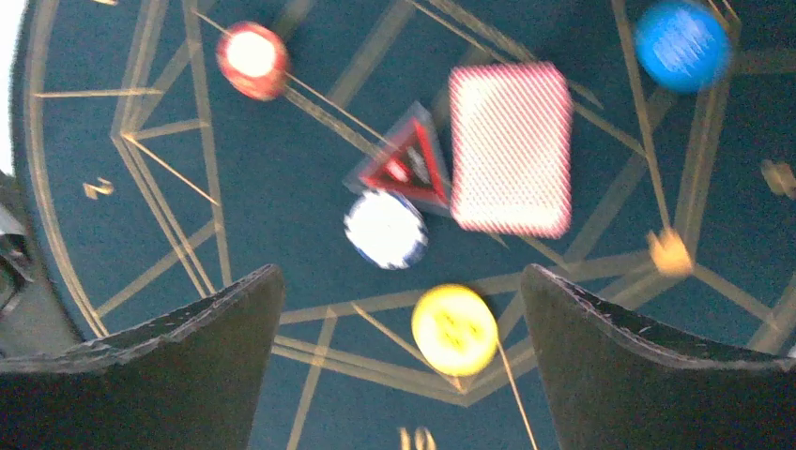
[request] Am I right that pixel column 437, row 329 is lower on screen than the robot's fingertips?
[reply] yes
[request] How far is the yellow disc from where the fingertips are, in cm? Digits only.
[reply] 12
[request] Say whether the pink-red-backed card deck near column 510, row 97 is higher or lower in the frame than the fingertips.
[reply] higher
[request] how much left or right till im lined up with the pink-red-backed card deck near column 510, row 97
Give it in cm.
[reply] right: 7
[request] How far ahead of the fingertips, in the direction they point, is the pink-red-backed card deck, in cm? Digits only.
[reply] 14
